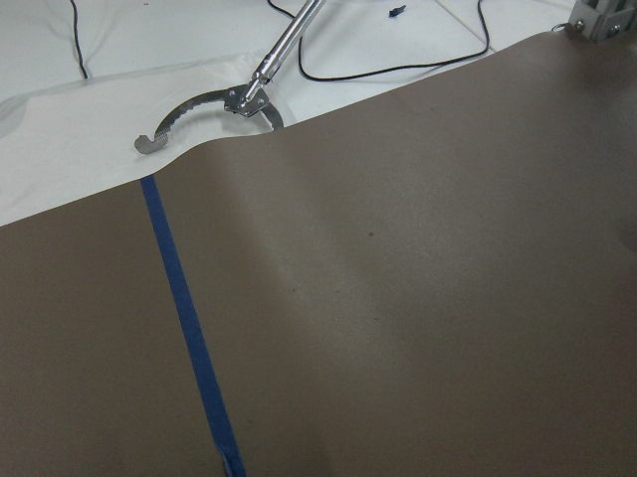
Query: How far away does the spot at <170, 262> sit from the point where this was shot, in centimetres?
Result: approximately 29.1 centimetres
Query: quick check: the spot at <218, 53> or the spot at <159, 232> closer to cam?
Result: the spot at <159, 232>
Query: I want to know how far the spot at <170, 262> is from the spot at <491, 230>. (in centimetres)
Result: approximately 20.1 centimetres
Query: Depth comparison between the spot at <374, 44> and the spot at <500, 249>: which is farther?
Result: the spot at <374, 44>
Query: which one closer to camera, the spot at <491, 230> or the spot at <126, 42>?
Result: the spot at <491, 230>
